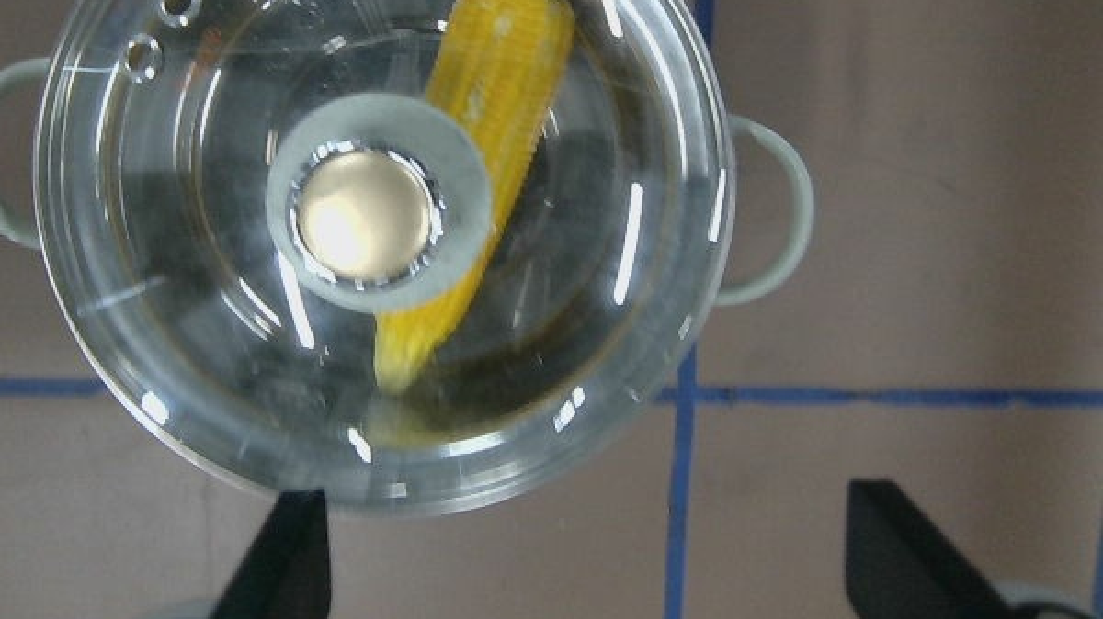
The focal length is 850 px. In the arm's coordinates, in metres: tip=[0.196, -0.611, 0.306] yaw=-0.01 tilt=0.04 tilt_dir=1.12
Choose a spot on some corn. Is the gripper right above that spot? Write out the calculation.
Corn: pixel (500, 65)
Where the gripper would land: (538, 284)
Gap right in the image ≈ -0.014 m
Gap up in the image ≈ 0.096 m
Image right, in the arm's axes = (cos(yaw), sin(yaw)) = (cos(-0.01), sin(-0.01)) = (1.000, -0.010)
Image up, in the arm's axes = (-sin(yaw), cos(yaw)) = (0.010, 1.000)
Move = gap right · image right + gap up · image up = -0.014 · (1.000, -0.010) + 0.096 · (0.010, 1.000) = (-0.013, 0.096) m
New position = tip + move = (0.196, -0.611) + (-0.013, 0.096) = (0.183, -0.515) m
Distance to move = √((-0.013)² + 0.096²) = 0.097 m
Lined up (within 0.02 m)? 0.097 ≥ 0.02, so no
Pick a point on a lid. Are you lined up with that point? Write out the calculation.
Lid: pixel (386, 184)
Where the gripper would land: (538, 284)
Gap right in the image ≈ -0.050 m
Gap up in the image ≈ 0.054 m
Image right, in the arm's axes = (cos(yaw), sin(yaw)) = (cos(-0.01), sin(-0.01)) = (1.000, -0.010)
Image up, in the arm's axes = (-sin(yaw), cos(yaw)) = (0.010, 1.000)
Move = gap right · image right + gap up · image up = -0.050 · (1.000, -0.010) + 0.054 · (0.010, 1.000) = (-0.049, 0.054) m
New position = tip + move = (0.196, -0.611) + (-0.049, 0.054) = (0.147, -0.557) m
Distance to move = √((-0.049)² + 0.054²) = 0.073 m
Lined up (within 0.02 m)? 0.073 ≥ 0.02, so no
